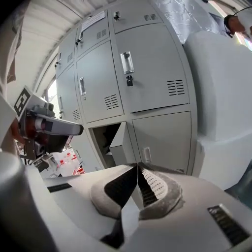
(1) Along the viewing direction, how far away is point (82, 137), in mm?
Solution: about 500mm
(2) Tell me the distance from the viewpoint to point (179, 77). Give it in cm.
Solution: about 21.7cm
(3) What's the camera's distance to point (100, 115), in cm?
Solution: about 39.4cm
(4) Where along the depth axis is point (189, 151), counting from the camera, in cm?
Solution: about 27.5cm
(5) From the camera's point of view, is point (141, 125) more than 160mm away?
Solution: yes
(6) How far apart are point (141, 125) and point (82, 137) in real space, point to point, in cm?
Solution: about 42.2cm
